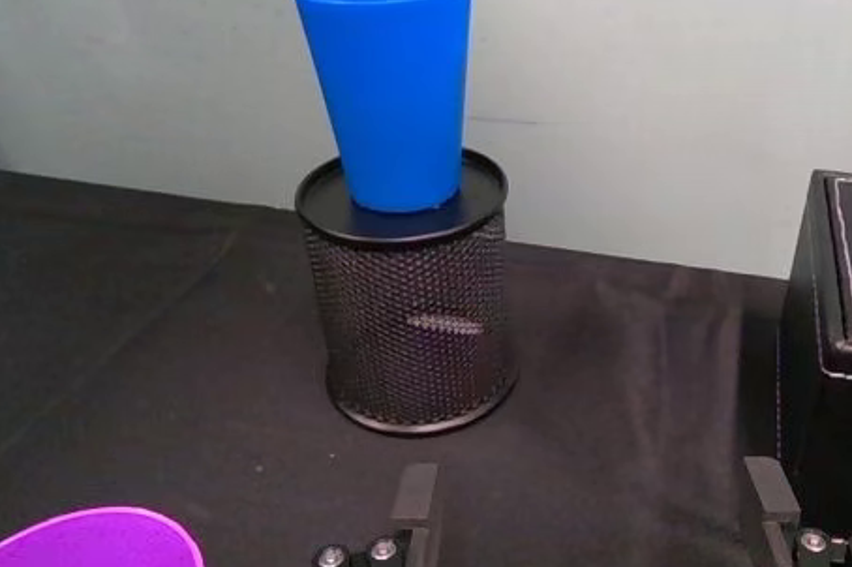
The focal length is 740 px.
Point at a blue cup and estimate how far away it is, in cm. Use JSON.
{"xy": [383, 27], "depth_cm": 23.8}
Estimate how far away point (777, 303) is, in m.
0.400
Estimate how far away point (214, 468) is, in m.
0.296
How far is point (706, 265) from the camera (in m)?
0.779
